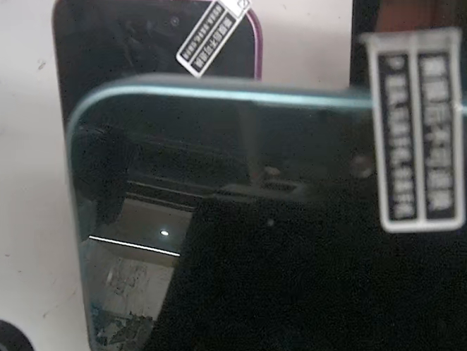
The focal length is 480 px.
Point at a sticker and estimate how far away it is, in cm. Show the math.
Location: (414, 61)
Opposite edges: (410, 32), (425, 231)
Span in pixels = √((425 - 410)² + (231 - 32)²) = 200 px
Actual span ≈ 2.4 cm
Depth = focal length × actual span / span in pixels = 480 × 2.4 / 200 = 5.8 cm
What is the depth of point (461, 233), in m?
0.063
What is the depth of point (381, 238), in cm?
6.6
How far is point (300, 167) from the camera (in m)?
0.065
